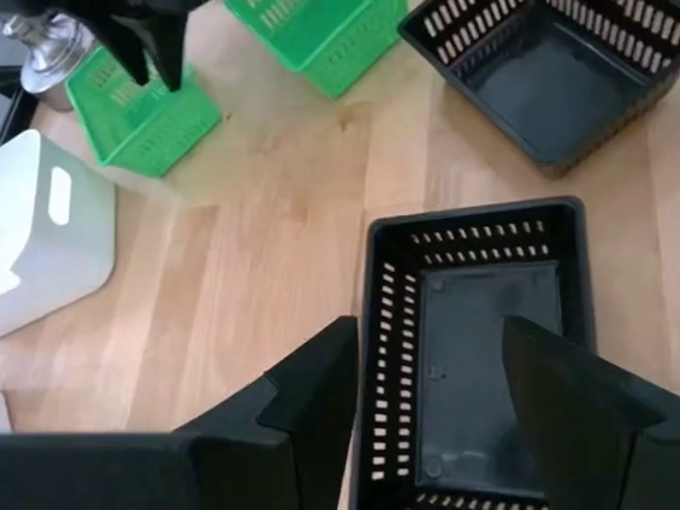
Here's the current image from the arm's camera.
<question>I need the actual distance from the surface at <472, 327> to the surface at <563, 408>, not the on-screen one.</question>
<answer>198 mm</answer>
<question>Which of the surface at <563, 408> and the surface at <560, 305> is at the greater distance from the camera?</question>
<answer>the surface at <560, 305></answer>
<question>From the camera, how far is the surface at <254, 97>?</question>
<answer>435 mm</answer>
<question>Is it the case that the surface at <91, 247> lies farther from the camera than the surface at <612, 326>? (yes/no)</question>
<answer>yes</answer>
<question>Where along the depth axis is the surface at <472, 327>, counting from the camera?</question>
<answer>265 mm</answer>
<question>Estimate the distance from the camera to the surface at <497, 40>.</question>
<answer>327 mm</answer>
